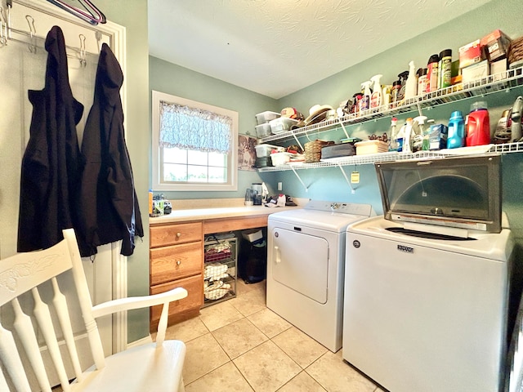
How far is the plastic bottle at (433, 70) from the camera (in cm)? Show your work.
Edge pixels: (433, 54), (431, 91)
Physical span ~ 25.3 cm
Span in pixels = sqrt((433 - 431)**2 + (91 - 54)**2) = 37 px
Focal length ~ 200 px
Distance = focal length * physical span / span in pixels = 200 * 25.3 / 37 = 136.8 cm
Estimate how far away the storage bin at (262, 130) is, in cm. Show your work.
Edge pixels: (255, 132), (270, 129)
Physical span ~ 20.6 cm
Span in pixels = sqrt((270 - 255)**2 + (132 - 129)**2) = 15 px
Distance = focal length * physical span / span in pixels = 200 * 20.6 / 15 = 274.7 cm
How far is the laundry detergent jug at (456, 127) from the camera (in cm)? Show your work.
Edge pixels: (457, 110), (455, 148)
Physical span ~ 23.8 cm
Span in pixels = sqrt((457 - 455)**2 + (148 - 110)**2) = 38 px
Distance = focal length * physical span / span in pixels = 200 * 23.8 / 38 = 125.3 cm
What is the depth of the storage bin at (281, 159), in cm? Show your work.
Edge pixels: (271, 158), (290, 158)
Physical span ~ 23.2 cm
Span in pixels = 290 - 271 = 19 px
Distance = focal length * physical span / span in pixels = 200 * 23.2 / 19 = 244.2 cm
